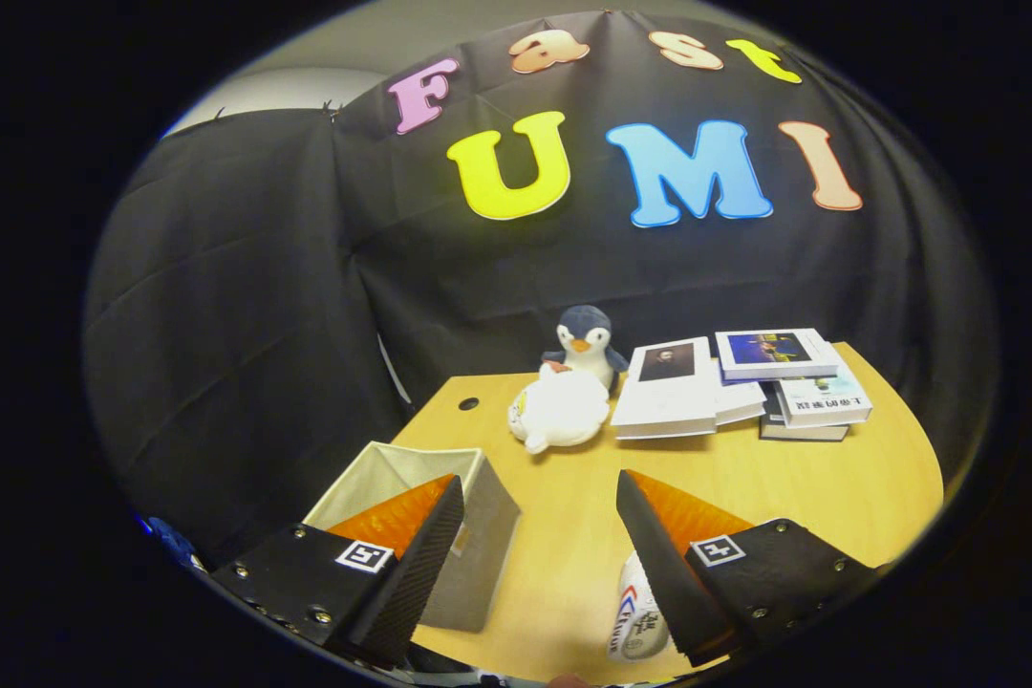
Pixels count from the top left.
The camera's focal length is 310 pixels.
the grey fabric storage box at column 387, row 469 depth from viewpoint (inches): 15.5
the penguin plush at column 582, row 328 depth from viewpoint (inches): 22.6
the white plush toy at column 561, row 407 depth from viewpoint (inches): 20.1
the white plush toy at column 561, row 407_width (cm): 18.2
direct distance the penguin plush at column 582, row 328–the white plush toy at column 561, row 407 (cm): 17.4
